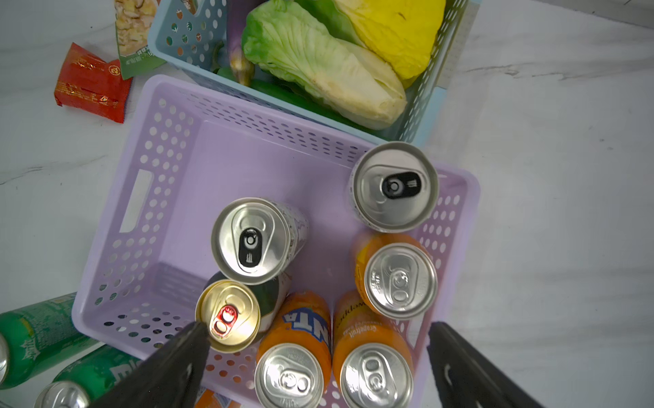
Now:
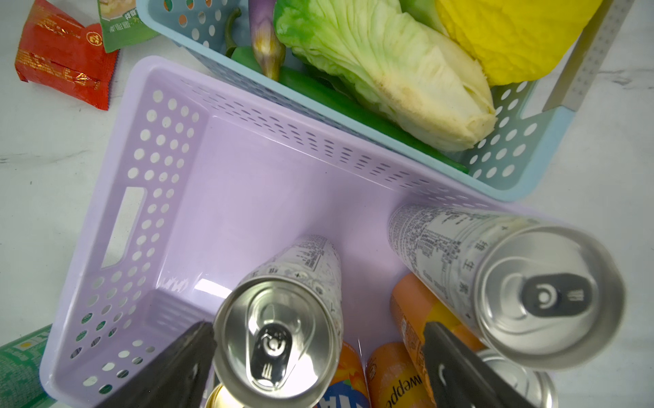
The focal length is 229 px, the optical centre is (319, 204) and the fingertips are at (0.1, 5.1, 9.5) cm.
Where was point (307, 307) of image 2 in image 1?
[269, 215]
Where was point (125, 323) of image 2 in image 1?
[135, 287]
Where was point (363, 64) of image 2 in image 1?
[301, 69]
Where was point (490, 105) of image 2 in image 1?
[399, 93]
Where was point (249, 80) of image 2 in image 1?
[228, 88]
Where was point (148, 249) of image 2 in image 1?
[154, 225]
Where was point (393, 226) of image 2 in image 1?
[345, 192]
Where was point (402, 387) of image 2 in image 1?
[352, 308]
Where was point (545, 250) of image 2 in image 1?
[394, 159]
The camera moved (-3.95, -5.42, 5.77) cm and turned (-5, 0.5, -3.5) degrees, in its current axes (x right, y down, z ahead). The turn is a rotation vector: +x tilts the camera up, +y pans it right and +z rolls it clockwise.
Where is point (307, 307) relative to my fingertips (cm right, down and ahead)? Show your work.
In image 1: (269, 215)
Lens distortion: small
Without the rotation = (269, 215) rotated by (5, -0.5, 3.5) degrees = (267, 192)
Parallax in y = 192 − 307 = -115 px
Pixels from centre = 192 − 204 = -12 px
Depth = (focal length × move down − pixels from centre × move ahead) ÷ parallax = (229 × (-5.42) − (-12) × 5.77) ÷ (-115) = (-1241.18 − (-69.24)) ÷ (-115) = -1171.94 ÷ (-115) = 10.2 cm
Right of the camera ≈ -0.5 cm
Down from the camera ≈ 4.3 cm
Offset = (right, down, depth) − fingertips = (-0.5, 4.3, 10.2) − (0.1, 5.1, 9.5) = (-0.6, -0.8, 0.7) cm
Between the fingers? maybe
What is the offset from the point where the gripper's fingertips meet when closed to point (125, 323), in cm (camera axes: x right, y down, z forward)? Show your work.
In image 1: (135, 287)
Lens distortion: small
Without the rotation = (135, 287) rotated by (5, -0.5, 3.5) degrees = (132, 254)
Parallax in y = 254 − 323 = -69 px
Pixels from centre = 254 − 204 = 50 px
Depth = (focal length × move down − pixels from centre × move ahead) ÷ parallax = (229 × (-5.42) − 50 × 5.77) ÷ (-69) = (-1241.18 − 288.5) ÷ (-69) = -1529.68 ÷ (-69) = 22.2 cm
Right of the camera ≈ -18.9 cm
Down from the camera ≈ 10.8 cm
Offset = (right, down, depth) − fingertips = (-18.9, 10.8, 22.2) − (0.1, 5.1, 9.5) = (-19.0, 5.7, 12.7) cm
Between the fingers? no
